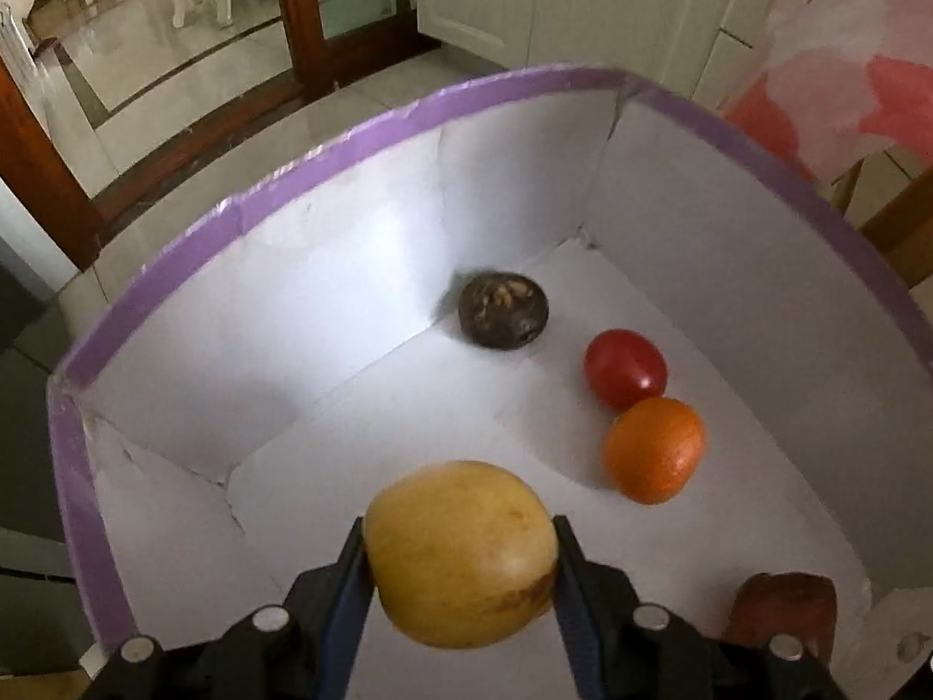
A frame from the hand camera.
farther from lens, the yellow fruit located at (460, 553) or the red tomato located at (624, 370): The red tomato.
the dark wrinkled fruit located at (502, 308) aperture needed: 4 cm.
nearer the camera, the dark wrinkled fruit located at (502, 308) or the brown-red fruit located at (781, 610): The brown-red fruit.
